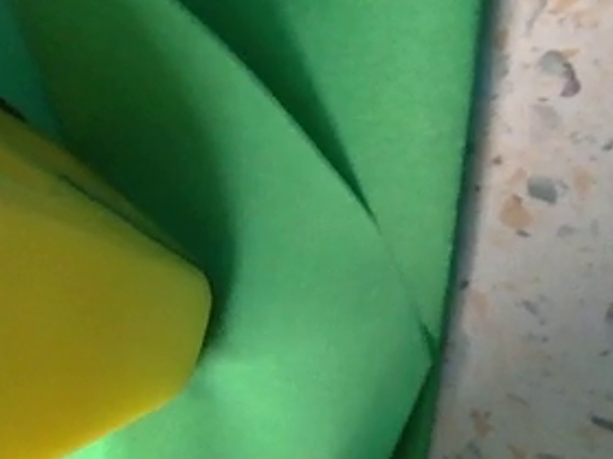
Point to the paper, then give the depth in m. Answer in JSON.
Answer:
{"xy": [273, 40], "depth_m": 0.092}

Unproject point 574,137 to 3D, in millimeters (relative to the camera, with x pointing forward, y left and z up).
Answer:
(76, -24, 8)

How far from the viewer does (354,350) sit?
9.1 cm

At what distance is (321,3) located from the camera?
0.290 feet

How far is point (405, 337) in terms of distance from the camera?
3.42 inches

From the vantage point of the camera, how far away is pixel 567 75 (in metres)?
0.08

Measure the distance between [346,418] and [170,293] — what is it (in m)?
0.02

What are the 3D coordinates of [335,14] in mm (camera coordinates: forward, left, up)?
(87, -3, 22)

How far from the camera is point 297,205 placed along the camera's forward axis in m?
0.09

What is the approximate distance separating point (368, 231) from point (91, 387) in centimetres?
3.2

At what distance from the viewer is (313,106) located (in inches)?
3.54

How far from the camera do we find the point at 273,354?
9.8cm

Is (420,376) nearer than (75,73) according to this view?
Yes

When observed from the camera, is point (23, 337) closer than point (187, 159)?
Yes

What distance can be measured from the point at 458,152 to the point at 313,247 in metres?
0.02

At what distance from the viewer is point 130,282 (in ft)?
0.29

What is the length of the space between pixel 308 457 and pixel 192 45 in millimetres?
48
